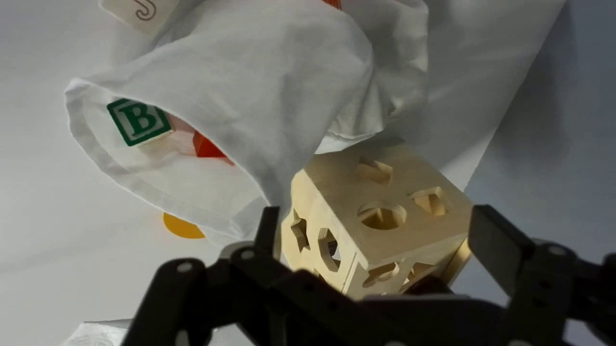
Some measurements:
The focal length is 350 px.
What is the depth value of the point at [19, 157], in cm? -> 24.5 cm.
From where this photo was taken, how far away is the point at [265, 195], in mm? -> 159 mm.
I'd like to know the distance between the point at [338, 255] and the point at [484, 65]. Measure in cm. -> 29.2 cm.
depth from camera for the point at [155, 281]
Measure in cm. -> 10.1 cm.
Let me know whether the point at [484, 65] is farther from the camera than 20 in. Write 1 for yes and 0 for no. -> 0
